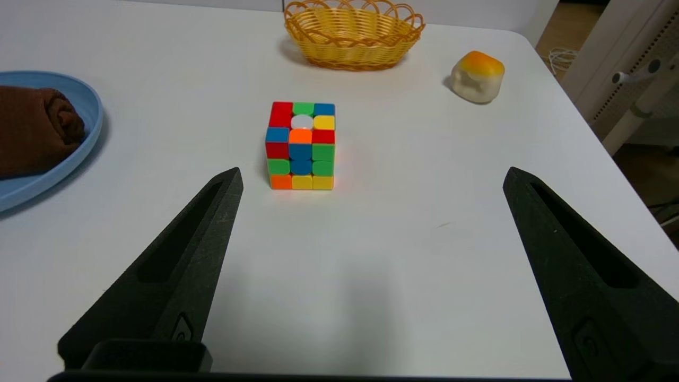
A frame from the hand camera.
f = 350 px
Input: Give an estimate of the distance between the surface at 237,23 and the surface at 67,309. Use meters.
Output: 0.454
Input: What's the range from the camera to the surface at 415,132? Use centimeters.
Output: 38.2
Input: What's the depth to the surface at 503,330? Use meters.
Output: 0.241
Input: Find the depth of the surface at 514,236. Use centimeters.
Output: 29.6
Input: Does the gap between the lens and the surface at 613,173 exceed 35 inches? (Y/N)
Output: N
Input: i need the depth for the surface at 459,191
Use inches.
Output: 12.9
